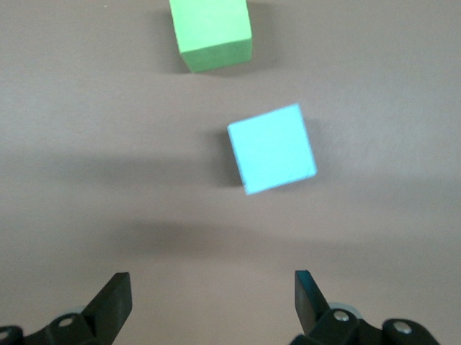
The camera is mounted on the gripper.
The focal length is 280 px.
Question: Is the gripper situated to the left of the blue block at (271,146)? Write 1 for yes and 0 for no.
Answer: 1

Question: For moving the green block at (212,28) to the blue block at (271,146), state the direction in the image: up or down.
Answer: Down.

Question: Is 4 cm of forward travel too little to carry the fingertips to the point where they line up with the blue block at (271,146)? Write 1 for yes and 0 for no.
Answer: 1

